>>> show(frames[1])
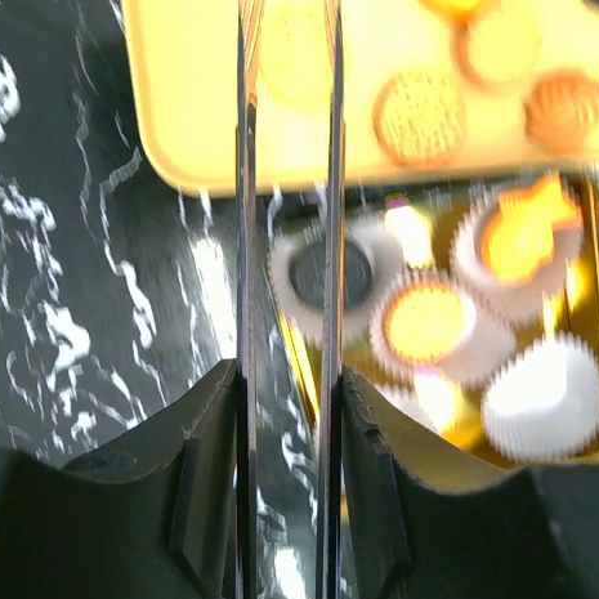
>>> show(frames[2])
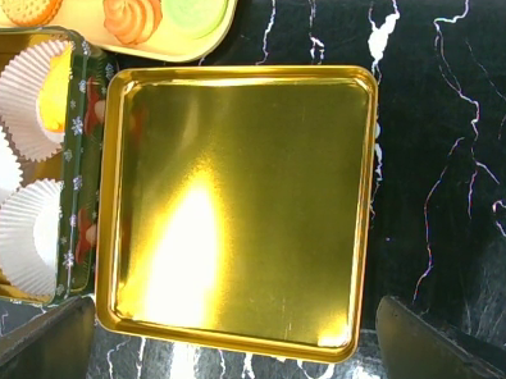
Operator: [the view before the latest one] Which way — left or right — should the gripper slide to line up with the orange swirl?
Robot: Right.
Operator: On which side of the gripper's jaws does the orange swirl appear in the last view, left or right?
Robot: Left.
